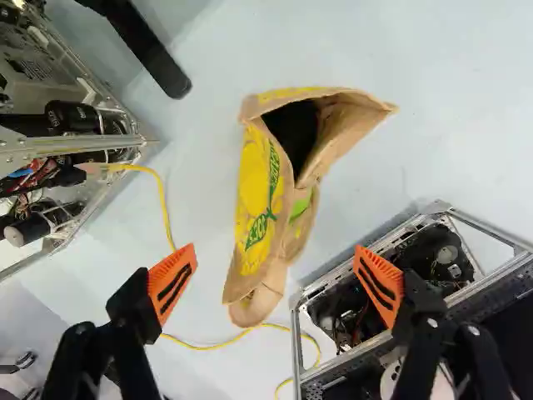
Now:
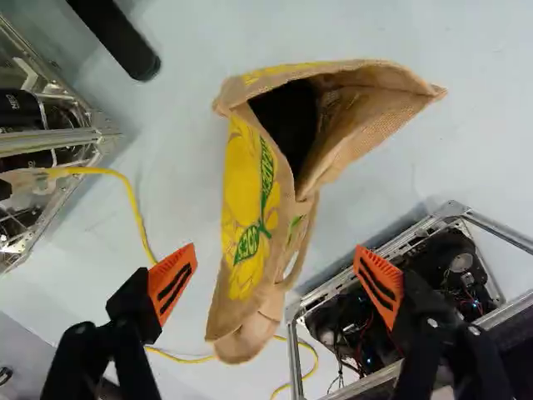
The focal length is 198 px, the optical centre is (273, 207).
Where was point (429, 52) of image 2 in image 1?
[413, 72]
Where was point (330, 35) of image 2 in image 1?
[328, 61]
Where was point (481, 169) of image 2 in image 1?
[468, 173]
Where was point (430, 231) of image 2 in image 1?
[419, 226]
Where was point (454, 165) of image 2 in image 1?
[441, 169]
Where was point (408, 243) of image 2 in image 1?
[400, 238]
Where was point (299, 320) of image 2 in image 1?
[301, 308]
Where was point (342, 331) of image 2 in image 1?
[340, 317]
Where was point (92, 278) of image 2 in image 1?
[121, 265]
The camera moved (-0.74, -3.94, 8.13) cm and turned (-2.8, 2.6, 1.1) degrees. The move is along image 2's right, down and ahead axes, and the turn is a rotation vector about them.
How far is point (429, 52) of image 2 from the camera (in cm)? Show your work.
In image 1: (413, 72)
Lens distortion: too large to triangulate
Depth by eye ≈ 41.6 cm
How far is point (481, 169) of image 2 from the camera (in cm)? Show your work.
In image 1: (468, 173)
Lens distortion: too large to triangulate
Depth by eye ≈ 51.8 cm
